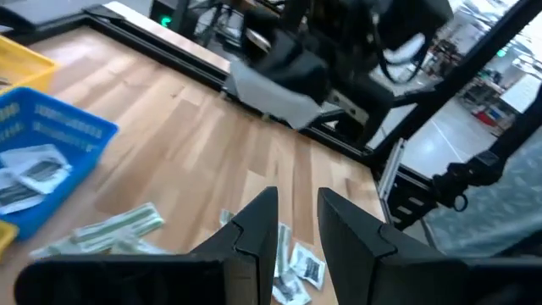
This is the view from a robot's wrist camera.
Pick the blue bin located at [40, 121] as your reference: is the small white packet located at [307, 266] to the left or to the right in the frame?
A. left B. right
B
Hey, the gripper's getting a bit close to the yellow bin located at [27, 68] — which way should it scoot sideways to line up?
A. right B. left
B
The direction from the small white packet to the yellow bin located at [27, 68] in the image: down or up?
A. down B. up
B
